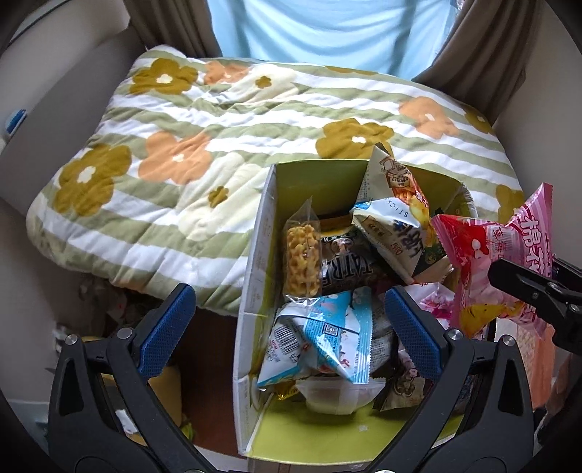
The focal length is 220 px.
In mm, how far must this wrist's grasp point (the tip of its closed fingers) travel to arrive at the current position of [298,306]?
72

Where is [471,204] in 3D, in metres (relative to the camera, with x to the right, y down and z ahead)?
(0.225, -0.022, 0.212)

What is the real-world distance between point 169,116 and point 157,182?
0.917 feet

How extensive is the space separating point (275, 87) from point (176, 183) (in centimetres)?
51.9

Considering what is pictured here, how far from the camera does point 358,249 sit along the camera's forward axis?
0.23 metres

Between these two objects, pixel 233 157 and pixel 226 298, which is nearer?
pixel 226 298

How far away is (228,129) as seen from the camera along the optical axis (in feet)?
2.28

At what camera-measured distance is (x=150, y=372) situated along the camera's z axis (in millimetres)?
57

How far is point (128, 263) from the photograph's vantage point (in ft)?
1.53

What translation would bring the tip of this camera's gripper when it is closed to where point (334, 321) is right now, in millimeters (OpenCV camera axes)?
(38, 49, 45)

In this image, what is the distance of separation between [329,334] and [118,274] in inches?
22.64

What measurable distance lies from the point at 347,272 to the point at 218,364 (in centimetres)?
85.4

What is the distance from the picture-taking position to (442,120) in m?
0.72

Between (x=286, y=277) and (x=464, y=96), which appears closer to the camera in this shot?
(x=286, y=277)

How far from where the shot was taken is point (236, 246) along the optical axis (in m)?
0.50

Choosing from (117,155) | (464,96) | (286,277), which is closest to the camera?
(286,277)

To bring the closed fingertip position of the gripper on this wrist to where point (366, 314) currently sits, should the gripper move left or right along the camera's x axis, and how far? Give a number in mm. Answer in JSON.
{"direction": "right", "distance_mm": 70}

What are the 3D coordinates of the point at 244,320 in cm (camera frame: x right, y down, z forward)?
(-3.6, 7.8, 16.3)

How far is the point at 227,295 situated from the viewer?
0.45m

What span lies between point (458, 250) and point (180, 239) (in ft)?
1.78

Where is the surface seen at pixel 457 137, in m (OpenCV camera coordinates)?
(0.693, -0.354, 0.692)

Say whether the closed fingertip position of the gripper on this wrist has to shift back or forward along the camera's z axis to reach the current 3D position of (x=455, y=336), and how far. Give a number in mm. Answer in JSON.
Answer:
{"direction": "back", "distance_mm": 70}

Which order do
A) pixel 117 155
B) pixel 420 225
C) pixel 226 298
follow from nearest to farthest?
pixel 420 225, pixel 226 298, pixel 117 155

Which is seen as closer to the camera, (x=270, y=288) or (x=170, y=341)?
(x=170, y=341)

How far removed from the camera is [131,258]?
0.47 metres

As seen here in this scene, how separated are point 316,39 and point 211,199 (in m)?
1.07

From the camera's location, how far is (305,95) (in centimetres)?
76.4
